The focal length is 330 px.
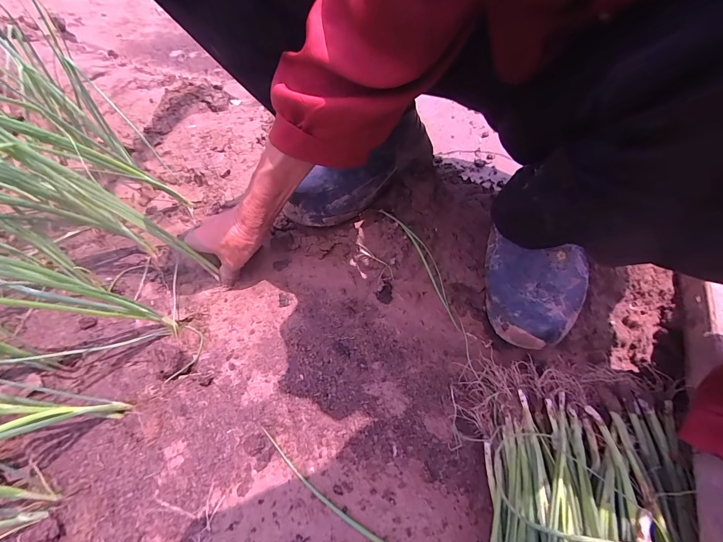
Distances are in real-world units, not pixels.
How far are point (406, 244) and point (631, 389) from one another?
0.268 m

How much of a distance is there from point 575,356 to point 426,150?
0.328 m

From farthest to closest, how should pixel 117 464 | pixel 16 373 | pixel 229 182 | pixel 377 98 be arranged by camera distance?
1. pixel 229 182
2. pixel 16 373
3. pixel 117 464
4. pixel 377 98

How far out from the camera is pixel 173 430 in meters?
0.319

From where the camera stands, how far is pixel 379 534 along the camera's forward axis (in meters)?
0.272

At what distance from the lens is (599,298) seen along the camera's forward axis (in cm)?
37.1

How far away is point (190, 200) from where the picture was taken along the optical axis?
20.35 inches

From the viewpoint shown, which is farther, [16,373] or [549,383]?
[16,373]

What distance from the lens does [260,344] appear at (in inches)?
14.87

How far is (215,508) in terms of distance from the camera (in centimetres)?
28.2

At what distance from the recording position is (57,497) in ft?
0.940

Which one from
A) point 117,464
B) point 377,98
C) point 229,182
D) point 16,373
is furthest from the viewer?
point 229,182

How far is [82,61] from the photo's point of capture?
0.675 m

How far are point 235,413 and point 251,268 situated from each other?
0.182 m

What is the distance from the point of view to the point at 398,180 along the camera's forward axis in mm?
464

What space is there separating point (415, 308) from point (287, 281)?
0.168 m

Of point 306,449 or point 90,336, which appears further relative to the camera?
point 90,336

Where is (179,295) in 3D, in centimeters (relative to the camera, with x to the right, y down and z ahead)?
(-22.9, 3.1, 42.0)

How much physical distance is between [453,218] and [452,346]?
6.57 inches

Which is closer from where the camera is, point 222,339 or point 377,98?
point 377,98

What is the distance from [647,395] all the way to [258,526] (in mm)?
362

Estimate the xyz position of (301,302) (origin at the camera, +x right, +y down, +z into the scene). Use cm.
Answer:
(-7.4, 3.9, 41.4)

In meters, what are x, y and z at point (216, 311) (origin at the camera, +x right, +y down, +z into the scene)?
(-0.175, 0.049, 0.402)
